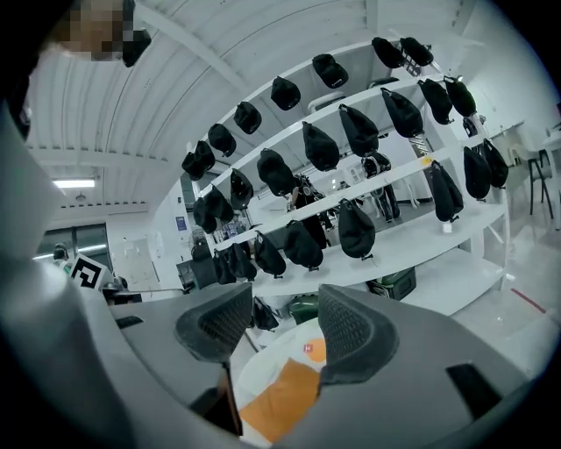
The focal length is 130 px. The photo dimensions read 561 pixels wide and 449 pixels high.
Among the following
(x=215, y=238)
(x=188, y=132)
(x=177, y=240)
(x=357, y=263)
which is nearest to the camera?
(x=357, y=263)

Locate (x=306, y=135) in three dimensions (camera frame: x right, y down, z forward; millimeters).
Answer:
(108, -371, 521)

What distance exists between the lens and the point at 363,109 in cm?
50.2

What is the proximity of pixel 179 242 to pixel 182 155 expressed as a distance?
8.069 feet

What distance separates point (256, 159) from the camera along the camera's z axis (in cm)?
71.3

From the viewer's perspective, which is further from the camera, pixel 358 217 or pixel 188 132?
pixel 188 132

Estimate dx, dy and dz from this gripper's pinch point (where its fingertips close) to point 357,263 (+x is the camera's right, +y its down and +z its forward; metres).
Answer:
(0.367, 0.155, 0.460)

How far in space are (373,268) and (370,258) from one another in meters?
0.082

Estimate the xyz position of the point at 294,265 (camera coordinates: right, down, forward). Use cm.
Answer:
(8.6, 29.5, 83.3)

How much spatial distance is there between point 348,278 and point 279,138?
0.754 meters

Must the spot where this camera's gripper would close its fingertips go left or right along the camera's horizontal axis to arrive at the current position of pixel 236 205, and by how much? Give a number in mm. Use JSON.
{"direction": "left", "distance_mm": 249}

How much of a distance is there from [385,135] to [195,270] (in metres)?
2.604

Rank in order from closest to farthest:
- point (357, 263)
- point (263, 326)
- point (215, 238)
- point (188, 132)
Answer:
point (357, 263) → point (263, 326) → point (215, 238) → point (188, 132)

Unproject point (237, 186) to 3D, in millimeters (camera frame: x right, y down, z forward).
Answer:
(-250, -192, 726)

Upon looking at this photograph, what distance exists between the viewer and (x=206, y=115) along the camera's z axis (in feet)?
4.671

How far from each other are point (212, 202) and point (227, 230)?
0.272m

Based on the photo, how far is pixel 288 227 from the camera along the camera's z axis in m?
0.585

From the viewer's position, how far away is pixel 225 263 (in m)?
0.814

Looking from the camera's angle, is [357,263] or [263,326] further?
[263,326]

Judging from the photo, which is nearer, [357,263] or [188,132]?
[357,263]

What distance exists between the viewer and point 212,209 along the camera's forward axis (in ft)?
2.549

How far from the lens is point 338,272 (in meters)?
0.565

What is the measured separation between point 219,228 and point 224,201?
0.284 m

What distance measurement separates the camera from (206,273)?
5.030 ft

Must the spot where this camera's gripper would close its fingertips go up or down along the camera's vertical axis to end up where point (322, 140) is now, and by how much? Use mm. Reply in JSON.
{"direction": "up", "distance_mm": 382}

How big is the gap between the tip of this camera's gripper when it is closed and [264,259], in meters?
0.556

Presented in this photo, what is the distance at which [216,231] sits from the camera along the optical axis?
3.013 ft
